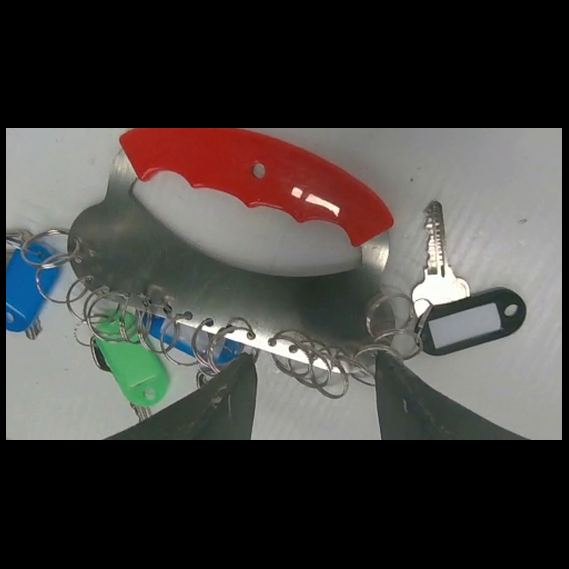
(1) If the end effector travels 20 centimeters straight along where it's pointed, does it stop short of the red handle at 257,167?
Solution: no
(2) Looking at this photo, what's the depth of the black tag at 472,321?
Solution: ~18.8 centimeters
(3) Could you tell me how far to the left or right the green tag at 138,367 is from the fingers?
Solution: left: 8.4 centimeters
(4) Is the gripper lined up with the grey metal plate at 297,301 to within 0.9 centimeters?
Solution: no
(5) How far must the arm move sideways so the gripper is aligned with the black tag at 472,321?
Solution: right: 6.8 centimeters
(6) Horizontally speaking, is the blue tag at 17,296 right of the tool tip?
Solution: no
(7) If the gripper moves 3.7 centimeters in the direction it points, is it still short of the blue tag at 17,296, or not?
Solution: yes
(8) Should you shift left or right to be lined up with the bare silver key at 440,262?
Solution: right
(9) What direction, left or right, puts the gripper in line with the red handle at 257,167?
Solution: left
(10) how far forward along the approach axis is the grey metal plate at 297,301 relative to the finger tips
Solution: ~4.5 centimeters
